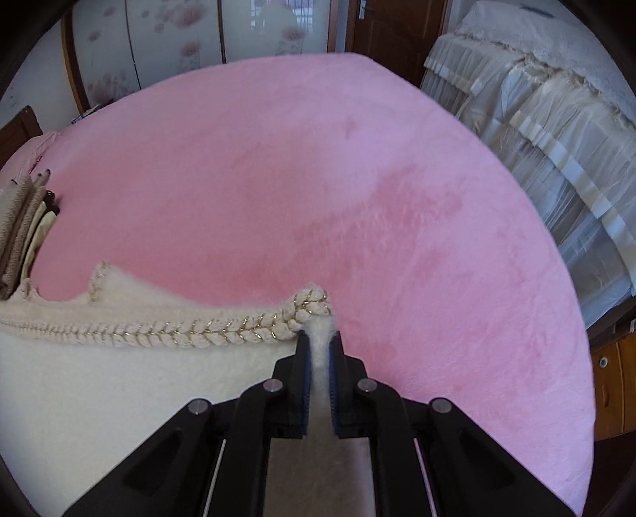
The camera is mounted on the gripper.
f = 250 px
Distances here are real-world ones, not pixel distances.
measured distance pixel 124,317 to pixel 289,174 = 18 cm
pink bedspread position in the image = 318,179
